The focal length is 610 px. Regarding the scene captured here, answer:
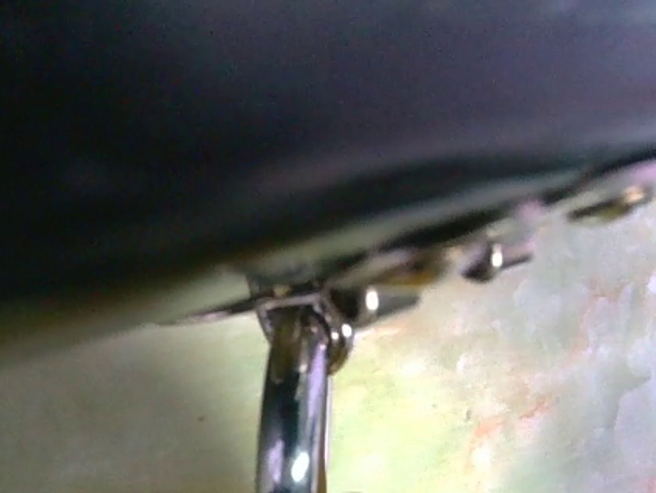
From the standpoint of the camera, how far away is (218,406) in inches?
4.01

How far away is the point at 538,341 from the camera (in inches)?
6.21

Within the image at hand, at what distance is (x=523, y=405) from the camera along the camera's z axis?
149 mm

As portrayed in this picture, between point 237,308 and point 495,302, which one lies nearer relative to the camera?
point 237,308

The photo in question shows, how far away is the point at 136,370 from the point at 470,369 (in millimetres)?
78

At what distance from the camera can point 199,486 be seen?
97 millimetres

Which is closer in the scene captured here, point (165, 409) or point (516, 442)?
point (165, 409)

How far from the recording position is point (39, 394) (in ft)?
0.28

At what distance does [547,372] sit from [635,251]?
0.06 meters

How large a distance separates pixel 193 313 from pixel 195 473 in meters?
0.03

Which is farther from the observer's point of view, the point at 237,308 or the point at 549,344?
the point at 549,344

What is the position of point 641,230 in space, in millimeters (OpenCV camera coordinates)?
(99, -5, 200)

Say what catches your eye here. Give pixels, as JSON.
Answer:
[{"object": "padlock", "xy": [293, 445]}]

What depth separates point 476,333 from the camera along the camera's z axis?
0.14m

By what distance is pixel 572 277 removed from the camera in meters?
0.17

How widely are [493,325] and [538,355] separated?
0.70 inches

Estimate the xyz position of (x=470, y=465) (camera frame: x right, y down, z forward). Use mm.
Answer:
(32, 49, 134)

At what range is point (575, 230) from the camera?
178 millimetres
